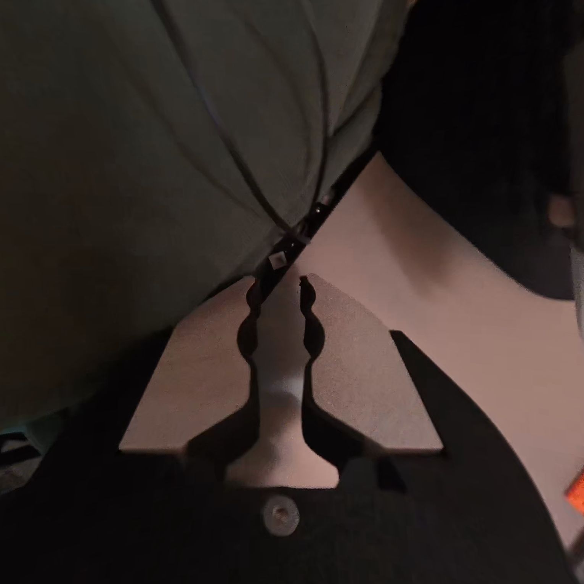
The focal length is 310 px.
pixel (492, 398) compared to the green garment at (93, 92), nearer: the green garment at (93, 92)
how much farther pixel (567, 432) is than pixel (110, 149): 12.3 centimeters
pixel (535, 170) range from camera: 16.0 centimeters
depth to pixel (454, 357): 17.6 centimeters
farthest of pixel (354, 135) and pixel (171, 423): pixel (354, 135)
